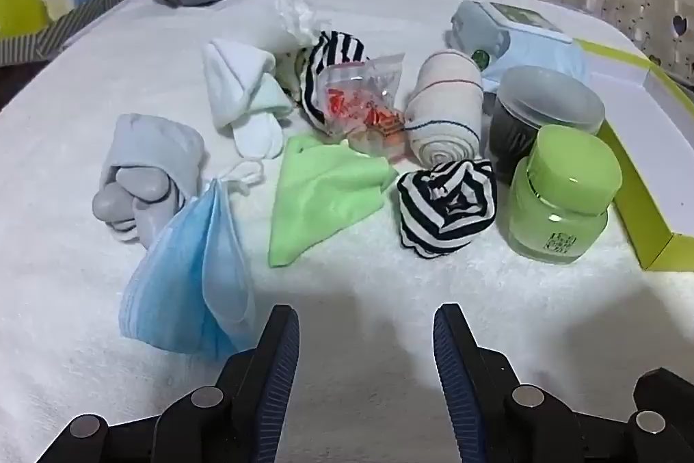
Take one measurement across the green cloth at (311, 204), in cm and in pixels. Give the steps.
Real size ≈ 4.9 cm
Endpoints: (276, 197), (367, 216)
Size in pixels = √((367 - 276)² + (216 - 197)²) = 93 px
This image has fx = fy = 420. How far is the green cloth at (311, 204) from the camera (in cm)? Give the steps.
Distance = focal length × real size / size in pixels = 420 × 4.9 / 93 = 22.1 cm
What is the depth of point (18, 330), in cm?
15.4
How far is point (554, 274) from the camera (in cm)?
21.0
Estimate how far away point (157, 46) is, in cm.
37.1
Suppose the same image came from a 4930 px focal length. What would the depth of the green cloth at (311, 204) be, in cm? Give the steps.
Distance = focal length × real size / size in pixels = 4930 × 4.9 / 93 = 259.8 cm
